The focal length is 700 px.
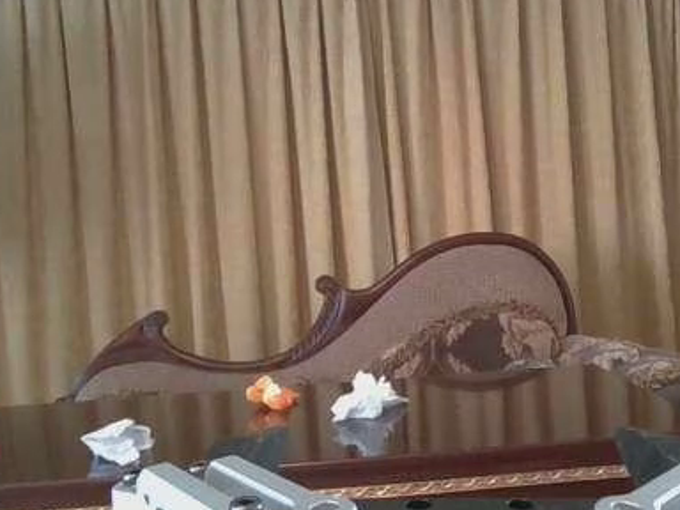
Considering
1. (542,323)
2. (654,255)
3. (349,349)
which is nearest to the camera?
(542,323)

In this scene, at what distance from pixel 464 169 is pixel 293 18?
0.923 metres

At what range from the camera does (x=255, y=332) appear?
284.6 centimetres

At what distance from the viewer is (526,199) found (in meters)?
2.845

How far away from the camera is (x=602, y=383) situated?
0.924 metres

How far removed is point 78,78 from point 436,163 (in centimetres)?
147.7

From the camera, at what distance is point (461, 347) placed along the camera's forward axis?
1988mm

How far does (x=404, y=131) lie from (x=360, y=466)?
2310 mm

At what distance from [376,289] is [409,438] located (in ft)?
5.211

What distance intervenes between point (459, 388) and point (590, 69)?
227.1 centimetres

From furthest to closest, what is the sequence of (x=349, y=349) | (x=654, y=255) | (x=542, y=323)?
1. (x=654, y=255)
2. (x=349, y=349)
3. (x=542, y=323)

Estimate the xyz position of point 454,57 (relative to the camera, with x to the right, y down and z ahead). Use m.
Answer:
(0.476, -0.819, 2.868)

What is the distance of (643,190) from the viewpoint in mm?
2766

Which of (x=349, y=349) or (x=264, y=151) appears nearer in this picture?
(x=349, y=349)

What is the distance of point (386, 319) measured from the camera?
2260 mm

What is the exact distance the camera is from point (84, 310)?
9.547 feet

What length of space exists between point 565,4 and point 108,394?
2.329m

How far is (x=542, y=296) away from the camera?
87.22 inches

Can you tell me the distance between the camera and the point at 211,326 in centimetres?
288.7

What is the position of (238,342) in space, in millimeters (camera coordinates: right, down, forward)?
(-404, 355, 2859)

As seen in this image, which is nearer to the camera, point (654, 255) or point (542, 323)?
point (542, 323)

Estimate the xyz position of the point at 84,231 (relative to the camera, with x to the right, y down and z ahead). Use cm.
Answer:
(-101.5, -9.4, 291.2)
